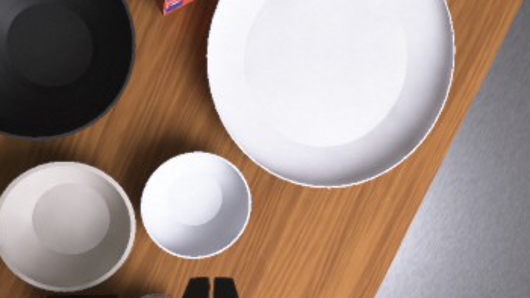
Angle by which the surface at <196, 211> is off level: 0°
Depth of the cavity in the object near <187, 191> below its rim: 0.02 m
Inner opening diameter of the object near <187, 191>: 0.09 m
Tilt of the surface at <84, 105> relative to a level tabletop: 53°
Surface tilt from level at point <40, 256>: 42°
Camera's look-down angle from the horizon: 74°
